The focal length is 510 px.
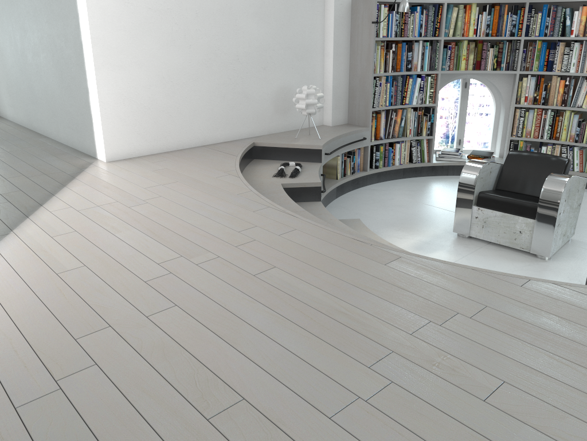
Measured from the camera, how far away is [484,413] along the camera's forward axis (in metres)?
1.47

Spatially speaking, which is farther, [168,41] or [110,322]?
[168,41]

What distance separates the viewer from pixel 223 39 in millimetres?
4769

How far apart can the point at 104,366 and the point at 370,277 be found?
116 centimetres

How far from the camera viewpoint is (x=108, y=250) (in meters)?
2.57

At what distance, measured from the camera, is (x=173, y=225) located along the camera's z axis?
2898 millimetres

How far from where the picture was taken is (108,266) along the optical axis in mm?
2398

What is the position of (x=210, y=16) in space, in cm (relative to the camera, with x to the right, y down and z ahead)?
(-76, -171, 462)

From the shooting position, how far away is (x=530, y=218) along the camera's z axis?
406 cm

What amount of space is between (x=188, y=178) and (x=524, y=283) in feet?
8.09

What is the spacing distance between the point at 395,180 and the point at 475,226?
6.29ft

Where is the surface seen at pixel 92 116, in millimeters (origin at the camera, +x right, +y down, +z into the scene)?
(-1703, -746, 4295)

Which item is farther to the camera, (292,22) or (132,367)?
(292,22)

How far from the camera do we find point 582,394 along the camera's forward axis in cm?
155

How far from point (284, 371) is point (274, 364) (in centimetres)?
5

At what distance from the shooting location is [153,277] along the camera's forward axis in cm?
229

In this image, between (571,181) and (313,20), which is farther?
(313,20)

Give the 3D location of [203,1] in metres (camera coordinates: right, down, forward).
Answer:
(-0.81, -1.82, 4.54)

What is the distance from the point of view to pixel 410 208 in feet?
17.2

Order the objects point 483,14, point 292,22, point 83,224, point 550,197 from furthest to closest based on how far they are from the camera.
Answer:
1. point 483,14
2. point 292,22
3. point 550,197
4. point 83,224

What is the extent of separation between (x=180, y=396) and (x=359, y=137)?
4.50 m

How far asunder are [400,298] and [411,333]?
0.85ft

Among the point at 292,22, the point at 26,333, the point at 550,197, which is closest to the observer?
the point at 26,333
